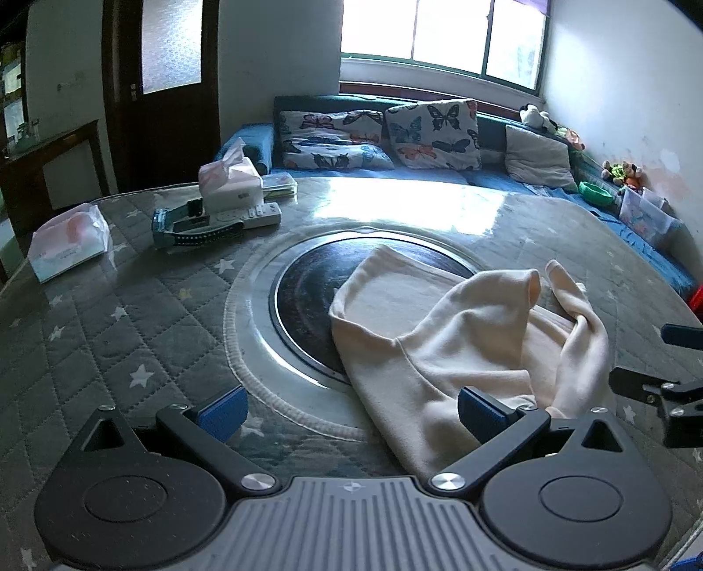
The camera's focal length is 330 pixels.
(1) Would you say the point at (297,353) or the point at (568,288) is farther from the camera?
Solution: the point at (568,288)
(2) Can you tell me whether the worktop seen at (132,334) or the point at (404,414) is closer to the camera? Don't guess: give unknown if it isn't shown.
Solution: the point at (404,414)
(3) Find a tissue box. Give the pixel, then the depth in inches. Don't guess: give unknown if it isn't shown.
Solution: (229,184), 16 inches
